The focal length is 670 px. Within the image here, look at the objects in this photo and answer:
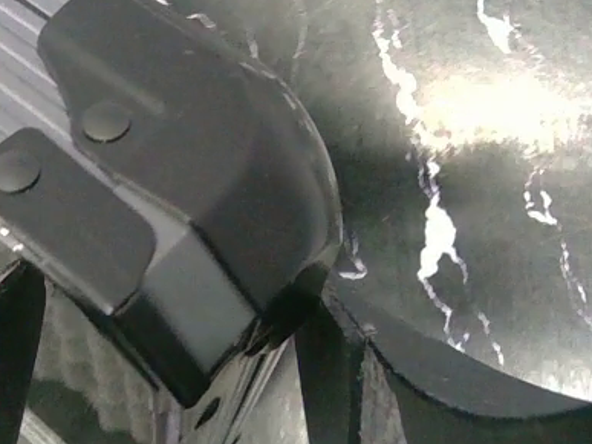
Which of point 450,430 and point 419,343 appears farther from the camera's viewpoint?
point 419,343

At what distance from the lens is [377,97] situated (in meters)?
0.267

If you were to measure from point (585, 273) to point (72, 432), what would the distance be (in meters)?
0.199

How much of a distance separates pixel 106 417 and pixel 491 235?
161mm

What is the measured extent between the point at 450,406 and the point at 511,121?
0.207 meters

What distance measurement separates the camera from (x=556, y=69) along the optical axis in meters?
0.251

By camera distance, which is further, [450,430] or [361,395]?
[361,395]

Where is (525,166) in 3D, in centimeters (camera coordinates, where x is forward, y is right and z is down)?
(25.6, 8.3, -2.1)

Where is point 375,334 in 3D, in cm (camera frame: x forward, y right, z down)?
(10.0, 1.1, 1.6)

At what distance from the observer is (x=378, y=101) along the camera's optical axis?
267mm

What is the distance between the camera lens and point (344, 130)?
271mm

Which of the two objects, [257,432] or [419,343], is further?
[257,432]

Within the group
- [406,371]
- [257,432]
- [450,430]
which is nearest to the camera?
[450,430]

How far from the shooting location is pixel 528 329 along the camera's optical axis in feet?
0.856

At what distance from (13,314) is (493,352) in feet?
0.639

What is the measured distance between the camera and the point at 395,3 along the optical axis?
0.861 ft

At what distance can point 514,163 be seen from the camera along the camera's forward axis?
0.257m

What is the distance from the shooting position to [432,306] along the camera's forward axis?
26.9 centimetres

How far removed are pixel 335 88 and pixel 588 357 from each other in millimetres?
136

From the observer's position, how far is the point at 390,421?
0.079 m

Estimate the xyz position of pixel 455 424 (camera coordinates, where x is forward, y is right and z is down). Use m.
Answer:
(0.060, 0.013, 0.017)

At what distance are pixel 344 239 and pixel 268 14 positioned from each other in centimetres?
9.8

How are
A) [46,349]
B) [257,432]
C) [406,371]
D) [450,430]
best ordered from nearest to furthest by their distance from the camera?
[450,430], [406,371], [46,349], [257,432]
